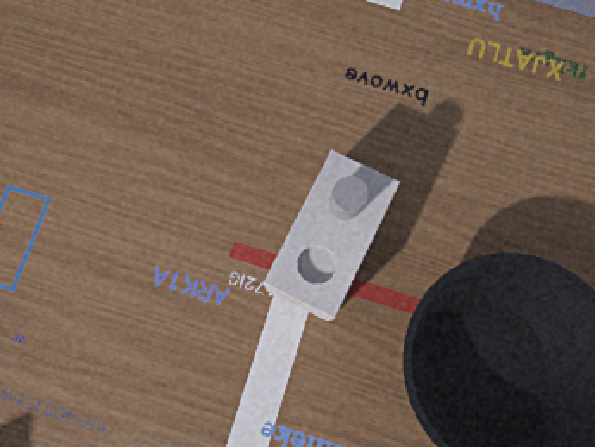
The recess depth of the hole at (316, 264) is 0.6 cm.
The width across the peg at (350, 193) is 1.5 cm.
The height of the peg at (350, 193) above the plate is 2.0 cm.
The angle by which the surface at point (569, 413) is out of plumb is 30°.
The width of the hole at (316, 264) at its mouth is 1.8 cm.
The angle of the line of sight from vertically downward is 11°.
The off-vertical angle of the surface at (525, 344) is 90°.
